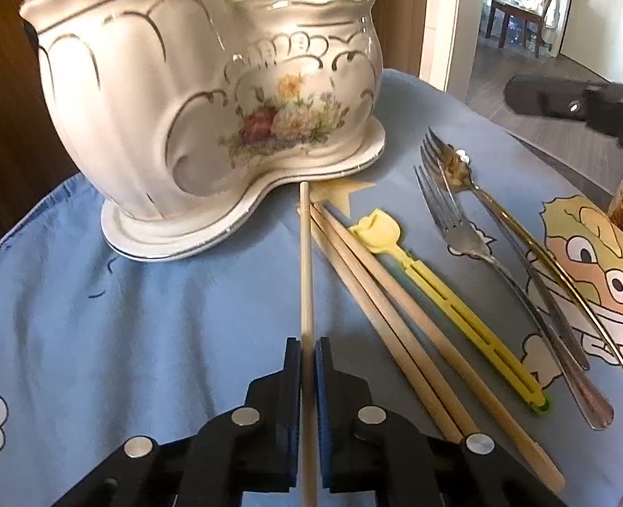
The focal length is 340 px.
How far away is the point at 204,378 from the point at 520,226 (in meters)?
0.20

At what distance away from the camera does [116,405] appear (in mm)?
122

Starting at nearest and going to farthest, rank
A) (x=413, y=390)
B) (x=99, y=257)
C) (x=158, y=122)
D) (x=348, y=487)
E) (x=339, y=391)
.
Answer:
(x=348, y=487), (x=339, y=391), (x=158, y=122), (x=413, y=390), (x=99, y=257)

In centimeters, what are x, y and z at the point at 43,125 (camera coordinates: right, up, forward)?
(-35.2, 17.5, 32.8)

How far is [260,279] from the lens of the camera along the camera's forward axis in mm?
169

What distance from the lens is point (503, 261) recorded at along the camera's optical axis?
17.3 centimetres

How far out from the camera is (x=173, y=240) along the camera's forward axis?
6.36 inches

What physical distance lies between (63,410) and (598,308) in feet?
0.96

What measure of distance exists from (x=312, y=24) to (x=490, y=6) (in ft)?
10.69

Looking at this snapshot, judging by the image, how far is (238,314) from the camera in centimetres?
15.6

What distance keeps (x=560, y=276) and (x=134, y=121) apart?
0.23 meters

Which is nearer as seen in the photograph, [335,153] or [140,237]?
[140,237]

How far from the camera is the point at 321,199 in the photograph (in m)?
0.21

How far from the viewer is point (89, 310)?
0.15 m

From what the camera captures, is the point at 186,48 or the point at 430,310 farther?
the point at 430,310

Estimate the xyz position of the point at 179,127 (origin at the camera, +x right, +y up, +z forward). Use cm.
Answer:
(-4.8, 4.7, 11.5)

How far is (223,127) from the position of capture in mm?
130

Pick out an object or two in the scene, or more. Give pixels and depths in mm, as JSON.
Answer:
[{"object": "bench", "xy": [142, 325], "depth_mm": 150}, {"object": "chopstick", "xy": [308, 258], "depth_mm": 160}]
